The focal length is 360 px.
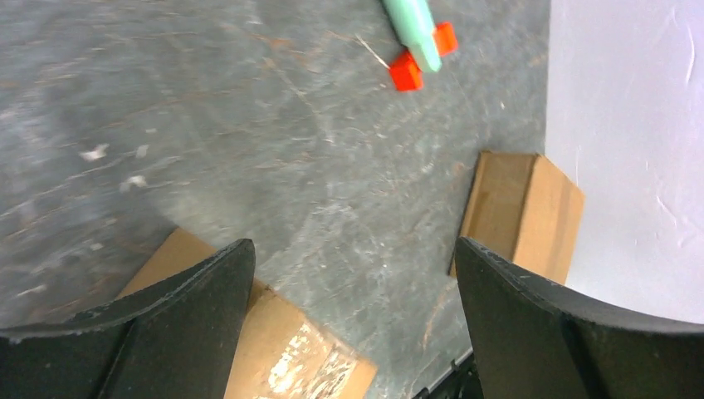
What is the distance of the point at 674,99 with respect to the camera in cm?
48.7

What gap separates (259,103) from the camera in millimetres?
251

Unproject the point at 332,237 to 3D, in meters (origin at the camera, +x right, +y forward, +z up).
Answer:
(-0.022, 0.315, -0.032)

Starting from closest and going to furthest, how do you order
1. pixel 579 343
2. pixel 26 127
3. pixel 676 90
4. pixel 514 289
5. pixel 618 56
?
1. pixel 579 343
2. pixel 514 289
3. pixel 26 127
4. pixel 676 90
5. pixel 618 56

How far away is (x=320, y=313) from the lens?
319 millimetres

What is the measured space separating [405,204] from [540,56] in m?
0.35

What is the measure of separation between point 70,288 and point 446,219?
353mm

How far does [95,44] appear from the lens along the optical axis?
0.19 m

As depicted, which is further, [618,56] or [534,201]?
[618,56]

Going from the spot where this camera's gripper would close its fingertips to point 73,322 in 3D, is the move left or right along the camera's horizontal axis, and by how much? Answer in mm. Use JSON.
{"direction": "left", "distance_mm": 55}

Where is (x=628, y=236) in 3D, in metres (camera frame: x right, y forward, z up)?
(0.438, 0.575, -0.058)

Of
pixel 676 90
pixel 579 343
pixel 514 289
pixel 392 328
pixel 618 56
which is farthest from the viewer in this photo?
pixel 618 56

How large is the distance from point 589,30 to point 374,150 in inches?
17.26

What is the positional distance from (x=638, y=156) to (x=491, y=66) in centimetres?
28.8

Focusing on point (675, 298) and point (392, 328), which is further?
point (675, 298)

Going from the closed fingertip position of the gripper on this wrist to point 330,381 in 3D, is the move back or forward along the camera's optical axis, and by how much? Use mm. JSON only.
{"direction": "forward", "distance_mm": 20}

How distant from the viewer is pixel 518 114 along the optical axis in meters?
0.51

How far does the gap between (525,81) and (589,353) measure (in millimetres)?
534

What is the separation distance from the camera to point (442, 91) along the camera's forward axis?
1.274 ft

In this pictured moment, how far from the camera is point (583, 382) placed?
0.07m

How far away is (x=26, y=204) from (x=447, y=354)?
0.47 m

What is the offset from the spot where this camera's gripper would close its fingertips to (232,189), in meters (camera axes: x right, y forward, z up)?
(-0.085, 0.098, 0.027)

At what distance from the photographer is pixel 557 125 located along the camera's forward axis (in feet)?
1.96

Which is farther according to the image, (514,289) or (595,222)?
(595,222)

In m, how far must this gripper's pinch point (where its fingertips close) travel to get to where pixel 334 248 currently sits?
0.17

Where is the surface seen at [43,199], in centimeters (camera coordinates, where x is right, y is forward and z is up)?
(-16.1, 18.2, 0.1)

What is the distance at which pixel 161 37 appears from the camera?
206mm
